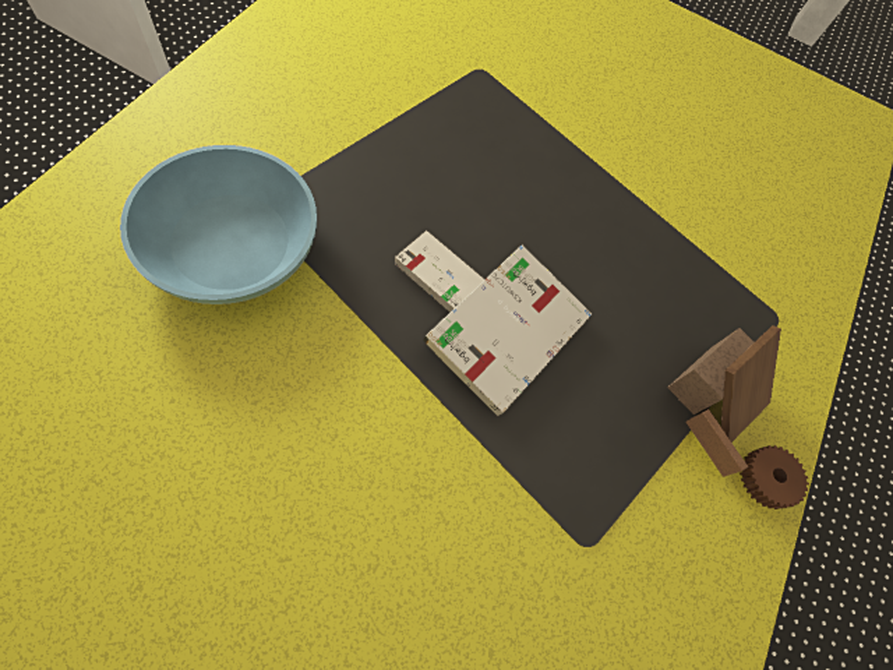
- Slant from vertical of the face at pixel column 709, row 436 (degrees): 1°
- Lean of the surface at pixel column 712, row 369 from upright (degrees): 90°
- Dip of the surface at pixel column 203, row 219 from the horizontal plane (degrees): 0°
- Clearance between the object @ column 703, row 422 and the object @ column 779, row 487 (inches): 0.5 inches
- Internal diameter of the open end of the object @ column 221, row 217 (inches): 5.8 inches
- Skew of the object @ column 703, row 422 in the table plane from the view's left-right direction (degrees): 63°
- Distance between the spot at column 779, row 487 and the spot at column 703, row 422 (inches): 3.1 inches
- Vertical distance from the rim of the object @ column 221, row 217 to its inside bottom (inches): 1.4 inches
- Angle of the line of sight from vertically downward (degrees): 25°
